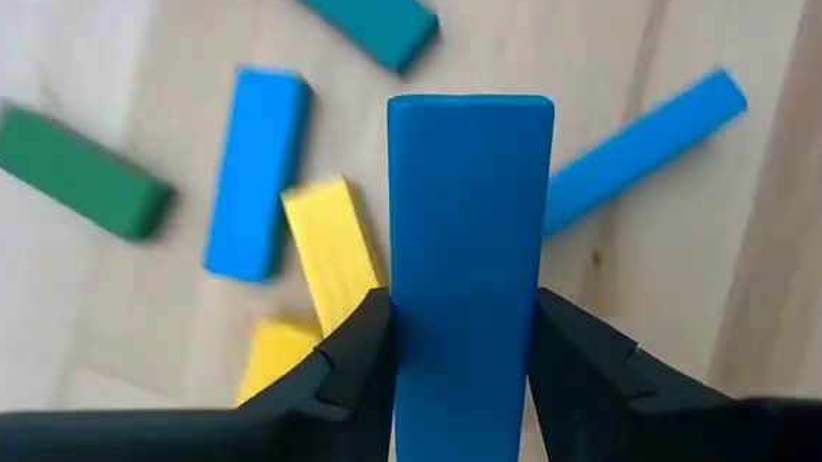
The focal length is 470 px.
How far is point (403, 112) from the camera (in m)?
0.083
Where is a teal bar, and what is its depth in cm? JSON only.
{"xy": [355, 10], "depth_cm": 16.1}
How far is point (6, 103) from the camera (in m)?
0.180
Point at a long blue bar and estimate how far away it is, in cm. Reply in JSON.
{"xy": [466, 317], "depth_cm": 9.4}
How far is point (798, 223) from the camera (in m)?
0.155
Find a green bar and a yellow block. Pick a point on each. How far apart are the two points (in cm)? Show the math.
Green bar: pixel (74, 191), depth ≈ 17.7 cm
Yellow block: pixel (331, 252), depth ≈ 16.2 cm
Offset in the image plane ≈ 10.3 cm
Depth offset = 17.7 - 16.2 = 1.5 cm
Straight-line distance = sqrt(offset in the image plane^2 + depth offset^2) = sqrt(10.3^2 + 1.5^2) = 10.4 cm
